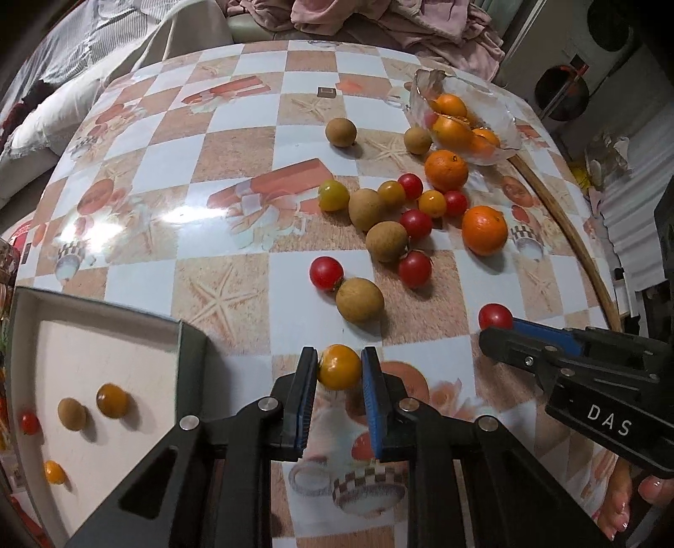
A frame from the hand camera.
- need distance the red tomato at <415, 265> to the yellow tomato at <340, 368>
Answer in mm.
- Best guess: 77 mm.
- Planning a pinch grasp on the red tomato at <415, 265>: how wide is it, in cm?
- Close to 2 cm.
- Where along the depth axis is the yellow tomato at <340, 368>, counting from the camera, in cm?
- About 11 cm.
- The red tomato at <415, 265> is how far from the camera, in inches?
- 6 in, roughly.
